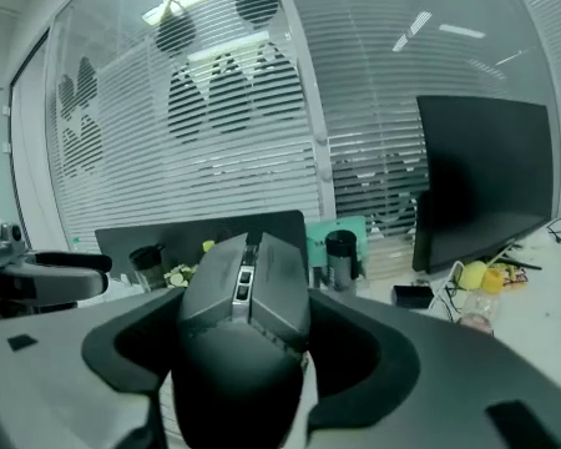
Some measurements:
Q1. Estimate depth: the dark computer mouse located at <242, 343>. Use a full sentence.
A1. The dark computer mouse located at <242, 343> appears at a camera distance of 3.3 in.

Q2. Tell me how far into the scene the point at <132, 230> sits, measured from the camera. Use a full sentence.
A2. Along the camera's viewing axis, the point at <132, 230> is 20.3 in out.

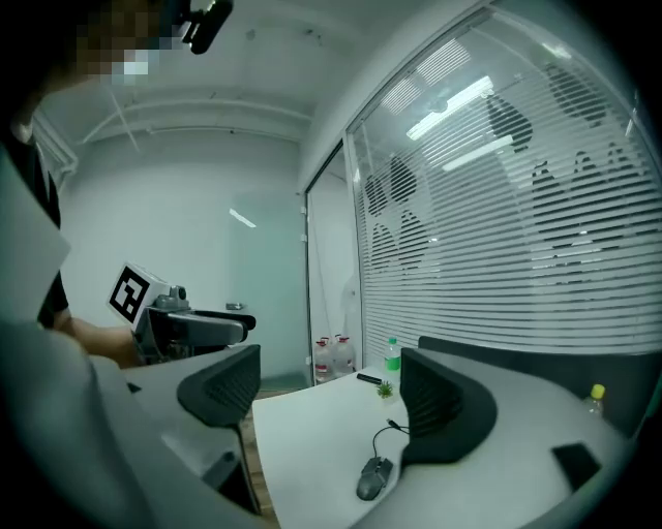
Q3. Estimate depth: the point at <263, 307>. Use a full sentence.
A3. The point at <263, 307> appears at a camera distance of 58.9 in.

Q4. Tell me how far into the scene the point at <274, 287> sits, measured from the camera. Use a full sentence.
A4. Along the camera's viewing axis, the point at <274, 287> is 60.8 in out.

